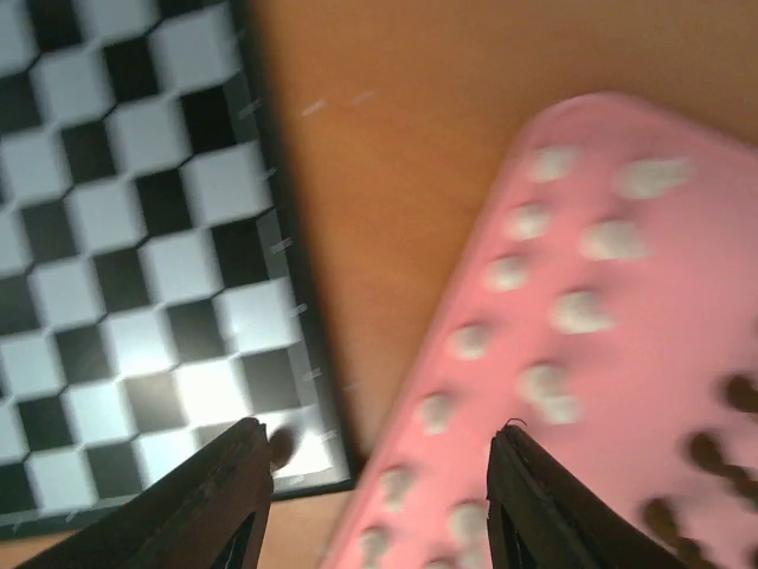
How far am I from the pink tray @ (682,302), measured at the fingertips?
Approximately 7.4 in
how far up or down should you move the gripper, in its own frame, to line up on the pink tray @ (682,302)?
1.2 in down
